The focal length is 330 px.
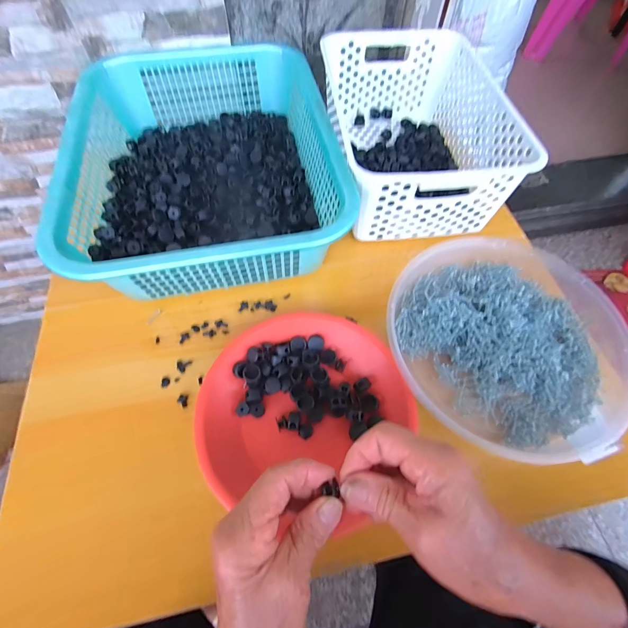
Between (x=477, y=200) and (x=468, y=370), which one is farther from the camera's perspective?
(x=477, y=200)

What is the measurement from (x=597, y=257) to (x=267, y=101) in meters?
1.085

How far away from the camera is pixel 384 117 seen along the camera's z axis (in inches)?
21.67

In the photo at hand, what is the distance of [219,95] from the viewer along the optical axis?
51.5 cm

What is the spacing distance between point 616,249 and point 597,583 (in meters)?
1.200

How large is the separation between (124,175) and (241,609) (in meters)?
0.460

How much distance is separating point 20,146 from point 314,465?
2.276 ft

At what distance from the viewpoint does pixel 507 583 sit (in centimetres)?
16.9

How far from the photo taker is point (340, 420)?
0.318 meters

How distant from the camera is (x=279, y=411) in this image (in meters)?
0.327

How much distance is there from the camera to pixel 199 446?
28.3 cm

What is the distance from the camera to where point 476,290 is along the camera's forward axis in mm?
376

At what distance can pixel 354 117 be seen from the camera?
0.546 metres

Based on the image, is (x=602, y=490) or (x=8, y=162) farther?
(x=8, y=162)

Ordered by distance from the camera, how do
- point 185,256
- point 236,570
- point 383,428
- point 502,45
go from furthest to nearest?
point 502,45
point 185,256
point 383,428
point 236,570

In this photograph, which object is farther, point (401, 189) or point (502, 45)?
point (502, 45)

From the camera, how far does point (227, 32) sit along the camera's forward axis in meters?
0.469

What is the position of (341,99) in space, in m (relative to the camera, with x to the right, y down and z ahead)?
(0.044, -0.342, 0.530)

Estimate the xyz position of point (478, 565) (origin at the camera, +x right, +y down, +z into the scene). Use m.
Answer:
(0.084, 0.129, 0.170)

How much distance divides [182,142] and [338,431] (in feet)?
1.447

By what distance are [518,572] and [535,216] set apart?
1127 mm

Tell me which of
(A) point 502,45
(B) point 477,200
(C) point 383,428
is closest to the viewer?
(C) point 383,428

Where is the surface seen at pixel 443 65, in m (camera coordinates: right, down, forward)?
(0.194, -0.373, 0.498)
